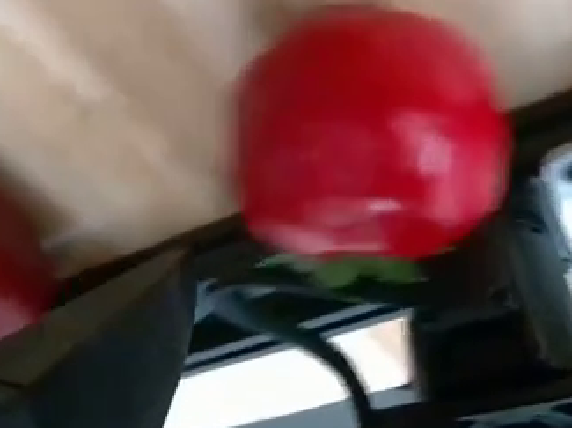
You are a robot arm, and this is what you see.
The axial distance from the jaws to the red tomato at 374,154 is 18 millimetres.
